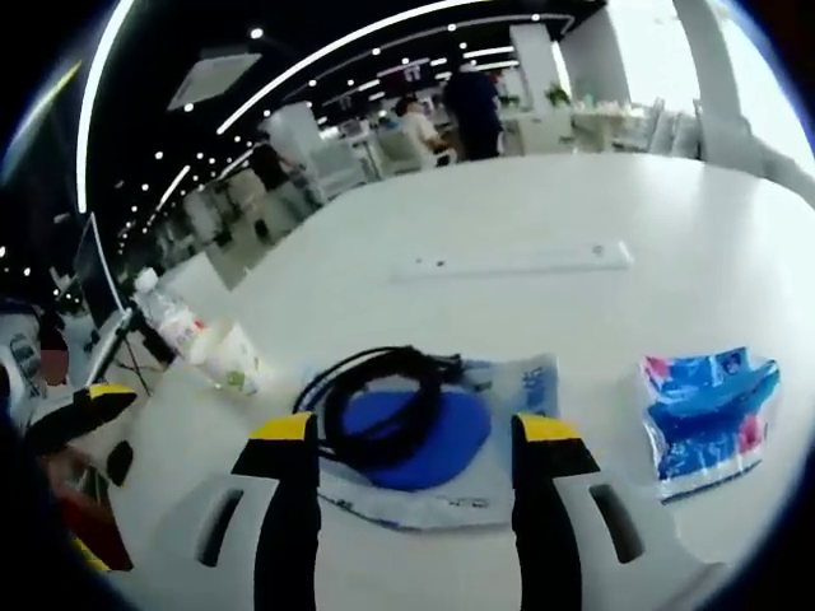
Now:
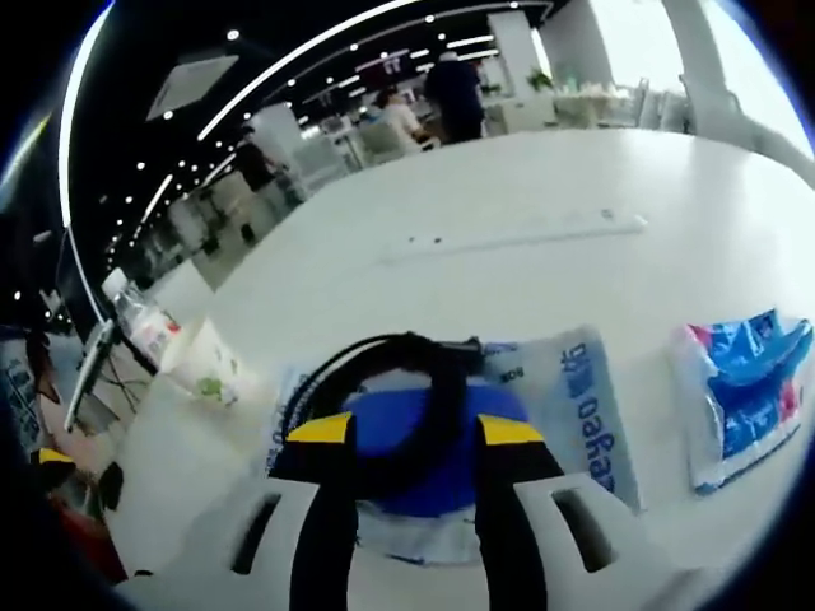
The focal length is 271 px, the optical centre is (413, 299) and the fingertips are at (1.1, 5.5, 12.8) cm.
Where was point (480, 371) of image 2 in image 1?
[459, 381]
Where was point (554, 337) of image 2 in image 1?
[522, 360]
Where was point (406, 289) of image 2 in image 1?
[411, 307]
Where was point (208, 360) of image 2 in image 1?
[235, 357]
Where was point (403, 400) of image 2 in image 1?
[394, 400]
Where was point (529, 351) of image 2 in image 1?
[499, 369]
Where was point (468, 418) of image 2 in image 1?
[447, 417]
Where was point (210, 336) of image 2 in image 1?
[239, 336]
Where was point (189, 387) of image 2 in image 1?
[216, 378]
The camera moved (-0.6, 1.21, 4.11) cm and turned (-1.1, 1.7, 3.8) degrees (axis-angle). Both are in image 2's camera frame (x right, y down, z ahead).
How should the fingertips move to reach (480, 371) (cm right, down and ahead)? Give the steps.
In image 1: (459, 381)
Lens distortion: small
Without the rotation = (459, 381) rotated by (1.1, -1.7, -3.8) degrees = (456, 372)
Parallax in x = 456 − 480 = -24 px
Pixels from centre = 456 − 413 = 43 px
Depth = (focal length × move right − pixels from centre × move ahead) ÷ parallax = (271 × (-0.6) − 43 × 4.11) ÷ (-24) = (-162.6 − 176.73) ÷ (-24) = -339.33 ÷ (-24) = 14.1 cm
Right of the camera ≈ 3.7 cm
Down from the camera ≈ 3.9 cm
Offset = (right, down, depth) − fingertips = (3.7, 3.9, 14.1) − (1.1, 5.5, 12.8) = (2.6, -1.6, 1.3) cm
Would the fingertips close on that exact spot? maybe
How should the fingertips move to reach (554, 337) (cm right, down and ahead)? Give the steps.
In image 1: (522, 360)
Lens distortion: too large to triangulate
Depth by eye ≈ 13.5 cm
Right of the camera ≈ 7.9 cm
Down from the camera ≈ 2.1 cm
Offset = (right, down, depth) − fingertips = (7.9, 2.1, 13.5) − (1.1, 5.5, 12.8) = (6.8, -3.4, 0.7) cm
Would the fingertips close on that exact spot? no
